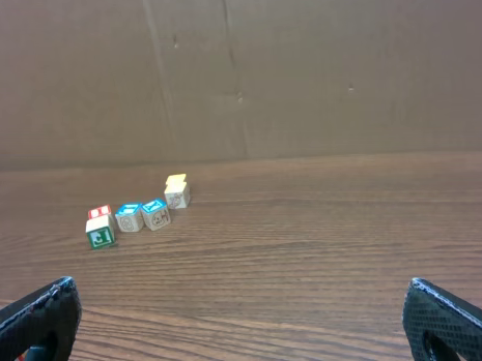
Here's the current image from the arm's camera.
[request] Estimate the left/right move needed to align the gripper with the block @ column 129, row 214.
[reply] 15.6 centimetres left
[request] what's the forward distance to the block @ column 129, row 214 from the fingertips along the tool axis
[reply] 32.9 centimetres
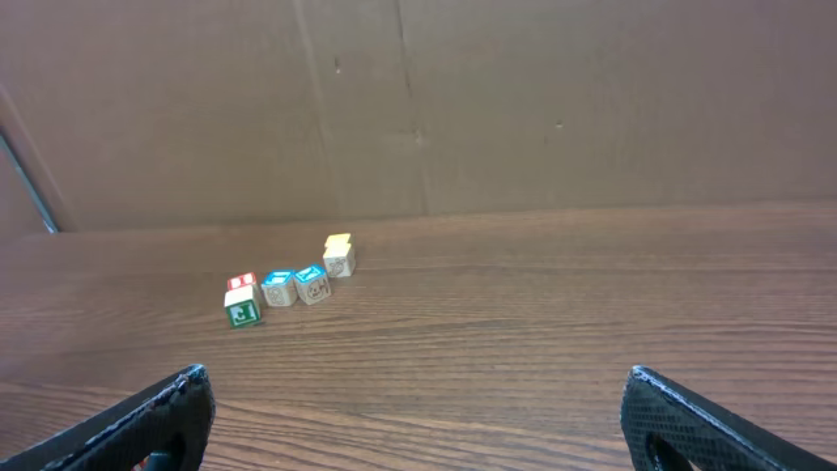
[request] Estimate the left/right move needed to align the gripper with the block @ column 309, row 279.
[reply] 11.9 centimetres left
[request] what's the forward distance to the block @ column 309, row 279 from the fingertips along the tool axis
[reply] 33.2 centimetres
